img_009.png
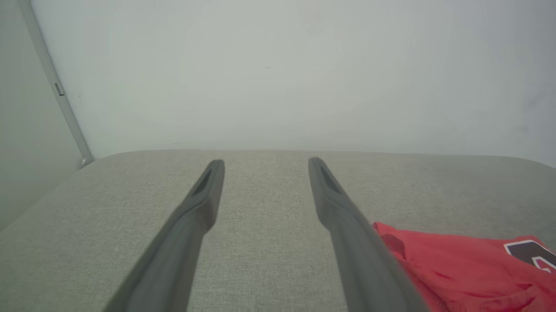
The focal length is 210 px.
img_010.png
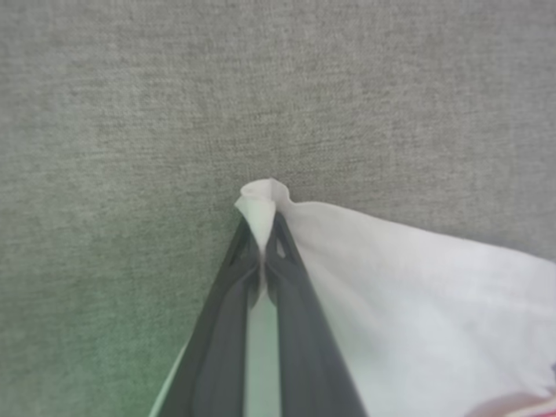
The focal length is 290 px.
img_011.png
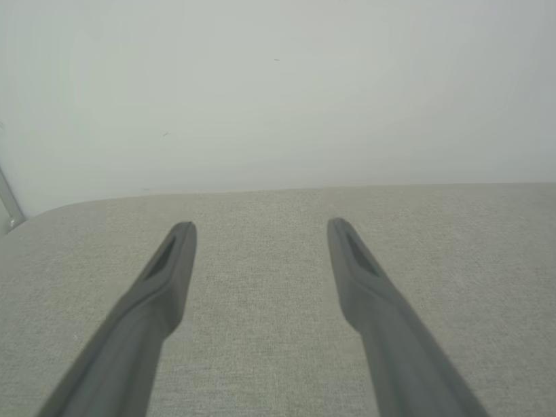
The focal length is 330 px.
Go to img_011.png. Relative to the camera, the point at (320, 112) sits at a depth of 23.5 inches.
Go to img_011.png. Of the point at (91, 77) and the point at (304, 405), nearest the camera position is the point at (304, 405).
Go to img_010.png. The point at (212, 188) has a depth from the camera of 3.2 inches.
